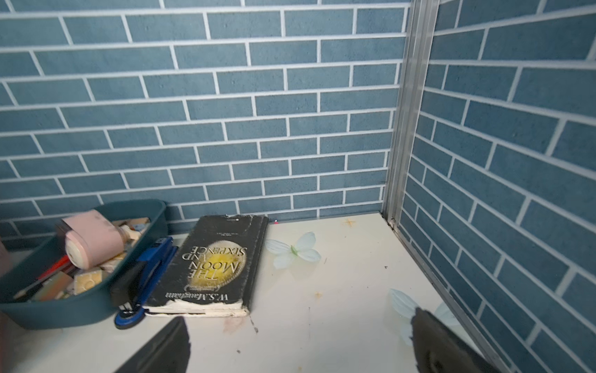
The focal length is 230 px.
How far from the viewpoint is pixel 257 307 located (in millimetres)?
353

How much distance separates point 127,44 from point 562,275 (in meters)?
0.66

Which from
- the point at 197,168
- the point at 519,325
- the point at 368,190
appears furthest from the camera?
the point at 368,190

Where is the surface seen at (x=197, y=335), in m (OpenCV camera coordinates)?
(-0.137, 0.190, 0.316)

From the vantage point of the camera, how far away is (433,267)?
0.47 m

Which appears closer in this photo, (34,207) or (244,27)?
(244,27)

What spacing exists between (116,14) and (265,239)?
17.11 inches

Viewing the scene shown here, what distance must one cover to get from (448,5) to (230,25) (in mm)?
350

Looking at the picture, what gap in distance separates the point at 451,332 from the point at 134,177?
1.866 ft

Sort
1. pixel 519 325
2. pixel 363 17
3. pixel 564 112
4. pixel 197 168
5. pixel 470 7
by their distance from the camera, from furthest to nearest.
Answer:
pixel 197 168
pixel 363 17
pixel 470 7
pixel 519 325
pixel 564 112

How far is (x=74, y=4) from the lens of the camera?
0.36 metres

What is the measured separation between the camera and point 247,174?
50.4 centimetres

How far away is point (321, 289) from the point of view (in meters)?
0.38

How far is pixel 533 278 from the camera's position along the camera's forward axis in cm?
28.0

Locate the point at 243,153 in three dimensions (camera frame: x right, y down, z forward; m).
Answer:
(-0.112, -0.062, 0.485)

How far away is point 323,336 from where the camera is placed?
31.3 centimetres

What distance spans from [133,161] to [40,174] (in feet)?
0.61

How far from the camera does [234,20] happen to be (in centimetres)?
38.8

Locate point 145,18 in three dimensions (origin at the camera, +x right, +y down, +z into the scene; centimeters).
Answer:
(-24.5, -25.1, 37.7)

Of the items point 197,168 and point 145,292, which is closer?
point 145,292

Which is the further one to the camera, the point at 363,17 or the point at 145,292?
the point at 363,17

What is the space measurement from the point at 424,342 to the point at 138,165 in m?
0.55

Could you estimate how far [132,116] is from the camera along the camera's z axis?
0.44 metres
